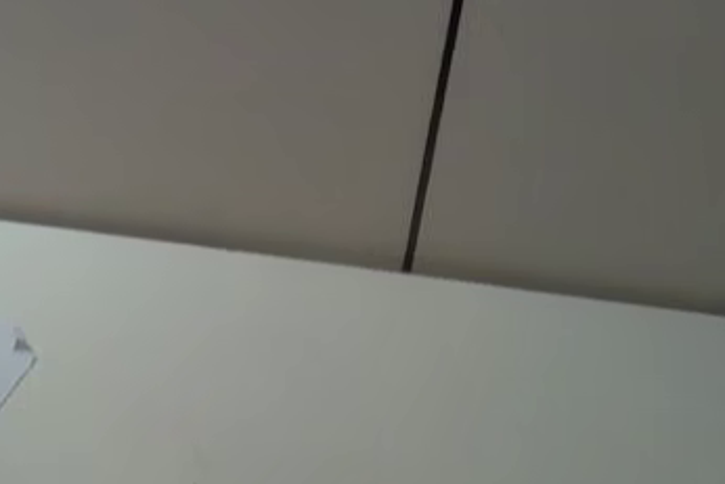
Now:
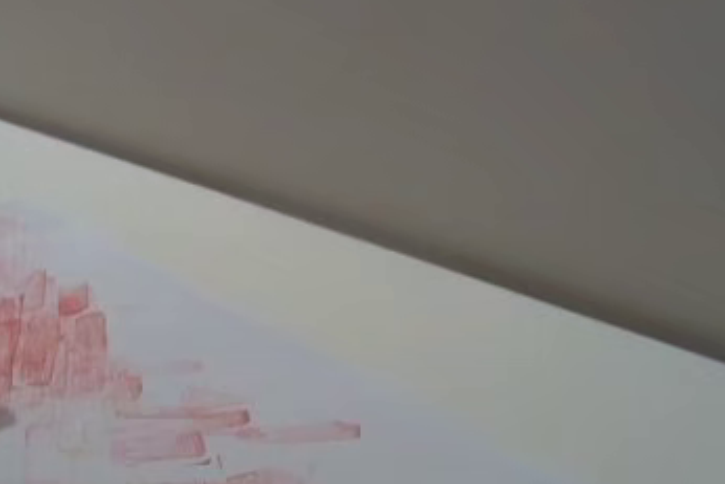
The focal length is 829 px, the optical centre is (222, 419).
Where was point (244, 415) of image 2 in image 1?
out of view
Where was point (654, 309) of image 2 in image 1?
[73, 206]
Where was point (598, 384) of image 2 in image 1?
[32, 261]
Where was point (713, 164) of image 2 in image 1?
[52, 90]
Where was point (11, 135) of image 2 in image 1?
out of view
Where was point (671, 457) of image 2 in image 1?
[77, 294]
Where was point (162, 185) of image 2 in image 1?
out of view
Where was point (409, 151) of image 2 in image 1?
out of view
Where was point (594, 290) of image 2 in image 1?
[32, 201]
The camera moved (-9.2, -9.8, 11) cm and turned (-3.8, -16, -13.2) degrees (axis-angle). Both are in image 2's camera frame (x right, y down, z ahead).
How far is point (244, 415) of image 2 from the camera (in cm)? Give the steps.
Match in image 1: out of view, so can't triangulate
Depth by eye: about 29.2 cm
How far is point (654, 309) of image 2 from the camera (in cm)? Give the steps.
Match in image 1: (73, 206)
Lens distortion: small
With the camera's turn undone = (73, 206) rotated by (3.8, 16, 13.2) degrees = (364, 145)
Disparity in x = 364 - 654 = -290 px
Pixels from centre = 364 - 222 = 142 px
Depth = (focal length * move right - pixels from centre * move ahead) / disparity = (829 * (-9.2) - 142 * 11) / (-290) = (-7626.8 - 1562) / (-290) = -9188.8 / (-290) = 31.7 cm
